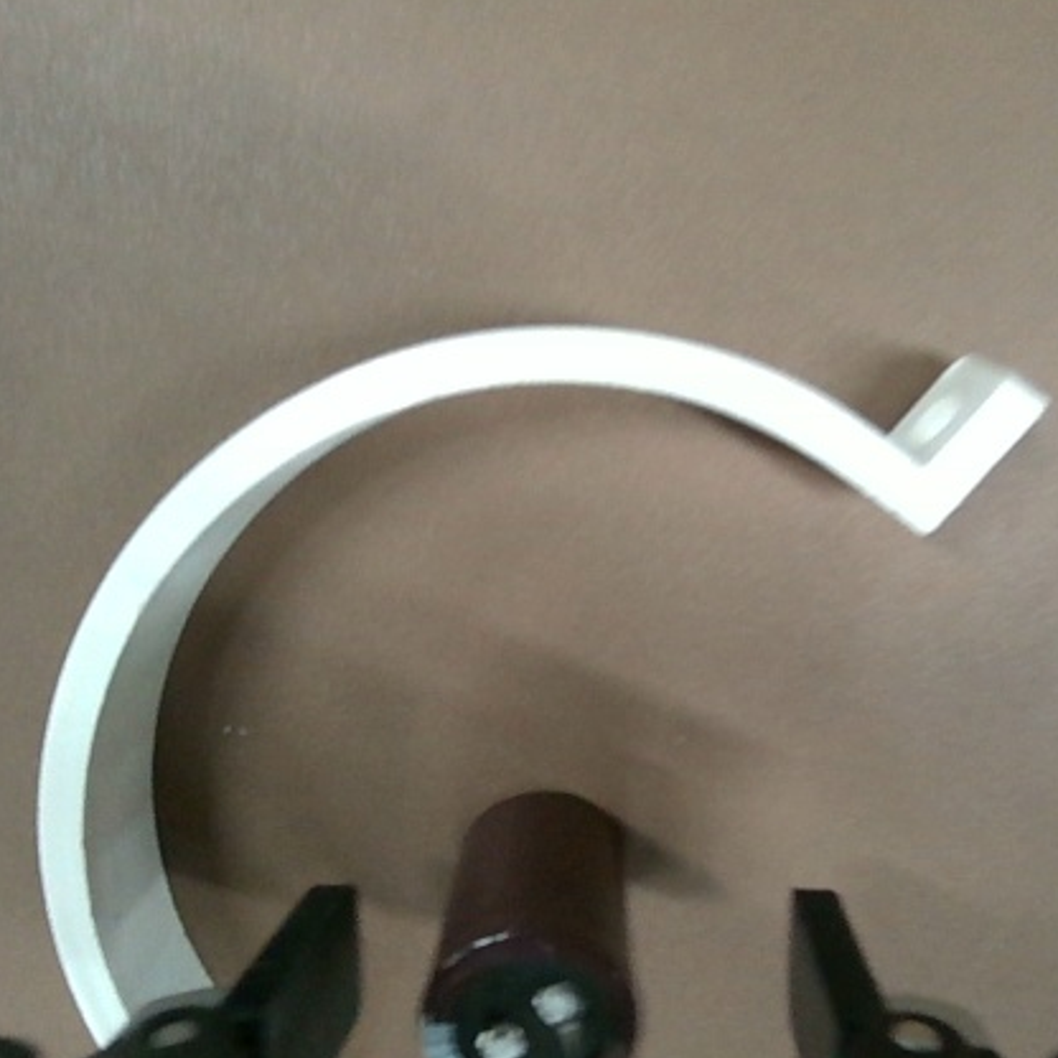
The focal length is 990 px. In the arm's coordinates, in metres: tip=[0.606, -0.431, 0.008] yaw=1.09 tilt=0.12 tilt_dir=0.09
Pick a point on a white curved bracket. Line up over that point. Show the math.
White curved bracket: pixel (125, 949)
Going straight down, the gripper lands at: (571, 966)
Gap right in the picture ~ -0.069 m
Gap up in the picture ~ 0.010 m
Picture right, in the arm's axes = (cos(yaw), sin(yaw)) = (cos(1.09), sin(1.09)) = (0.462, 0.887)
Picture up, in the arm's axes = (-sin(yaw), cos(yaw)) = (-0.887, 0.462)
Move = gap right * picture right + gap up * picture up = -0.069 * (0.462, 0.887) + 0.010 * (-0.887, 0.462) = (-0.041, -0.057) m
Target = tip + move = (0.606, -0.431) + (-0.041, -0.057) = (0.565, -0.488) m
Distance to move = sqrt((-0.041)**2 + (-0.057)**2) = 0.070 m
Lined up before moving (within 0.02 m)? 0.070 >= 0.02, so no
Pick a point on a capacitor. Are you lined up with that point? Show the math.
Capacitor: pixel (532, 1000)
Going straight down, the gripper lands at: (571, 966)
Gap right in the picture ~ -0.004 m
Gap up in the picture ~ 0.017 m (measured in the arm's xy plane; from this camera angle, the point appears below the landing spot)
Picture right, in the arm's axes = (cos(yaw), sin(yaw)) = (cos(1.09), sin(1.09)) = (0.462, 0.887)
Picture up, in the arm's axes = (-sin(yaw), cos(yaw)) = (-0.887, 0.462)
Move = gap right * picture right + gap up * picture up = -0.004 * (0.462, 0.887) + 0.017 * (-0.887, 0.462) = (-0.017, 0.004) m
Target = tip + move = (0.606, -0.431) + (-0.017, 0.004) = (0.589, -0.427) m
Distance to move = sqrt((-0.017)**2 + 0.004**2) = 0.017 m
Lined up (within 0.02 m)? 0.017 < 0.02, so yes
